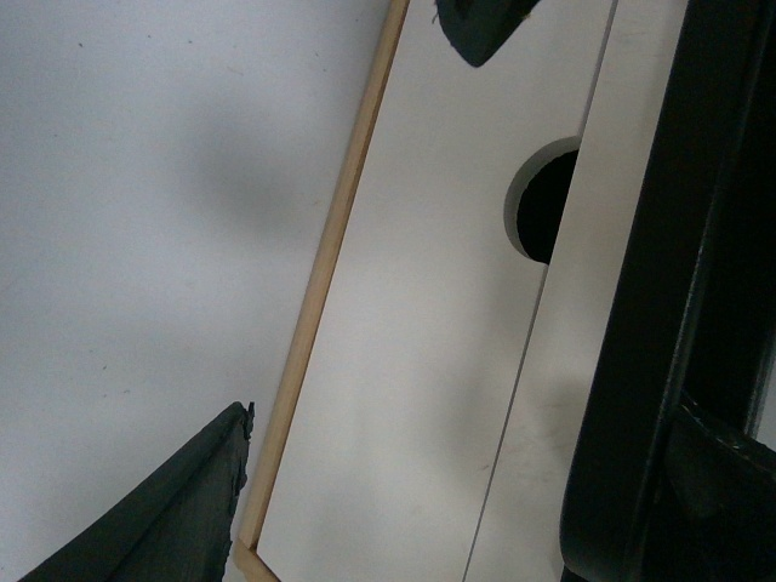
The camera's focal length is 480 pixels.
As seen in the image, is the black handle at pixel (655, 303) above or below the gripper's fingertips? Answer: Above.
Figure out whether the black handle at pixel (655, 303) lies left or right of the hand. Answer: Right.
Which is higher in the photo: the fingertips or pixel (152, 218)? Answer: Pixel (152, 218).
